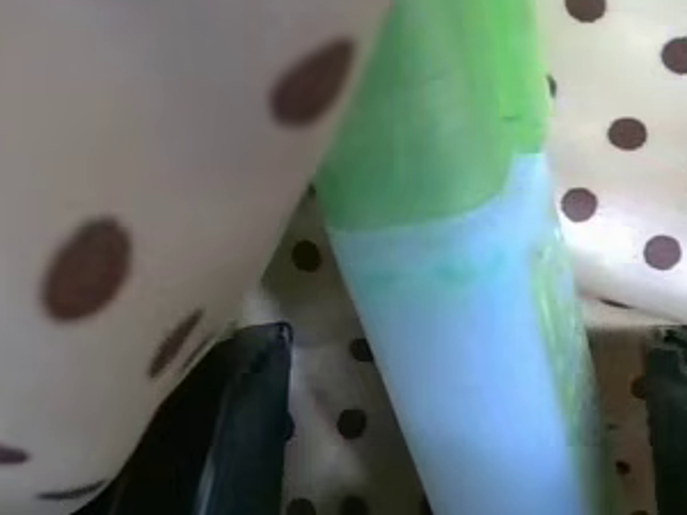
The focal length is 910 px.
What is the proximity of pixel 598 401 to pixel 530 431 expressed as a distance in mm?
11

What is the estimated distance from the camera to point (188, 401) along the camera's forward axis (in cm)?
7.7

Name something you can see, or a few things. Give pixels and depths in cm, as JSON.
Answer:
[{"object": "green marker", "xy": [472, 310], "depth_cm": 8.0}]

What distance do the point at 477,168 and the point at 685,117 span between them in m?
0.029

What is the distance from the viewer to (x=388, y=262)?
0.079 meters

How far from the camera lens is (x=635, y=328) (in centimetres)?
10.3

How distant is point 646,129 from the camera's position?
0.092 metres

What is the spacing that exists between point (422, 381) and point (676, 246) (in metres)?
0.035

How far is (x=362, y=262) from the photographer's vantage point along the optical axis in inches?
3.16

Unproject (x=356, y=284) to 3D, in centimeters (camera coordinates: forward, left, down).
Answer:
(8.3, -0.1, 0.3)

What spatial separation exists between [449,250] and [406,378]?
0.049ft

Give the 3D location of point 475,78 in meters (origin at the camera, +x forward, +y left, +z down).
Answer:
(0.072, -0.011, -0.014)

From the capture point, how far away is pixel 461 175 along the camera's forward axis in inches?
2.95

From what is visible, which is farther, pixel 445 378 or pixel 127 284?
pixel 445 378

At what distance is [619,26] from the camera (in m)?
0.086

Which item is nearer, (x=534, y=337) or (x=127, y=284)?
(x=127, y=284)

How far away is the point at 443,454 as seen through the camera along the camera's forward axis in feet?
0.291
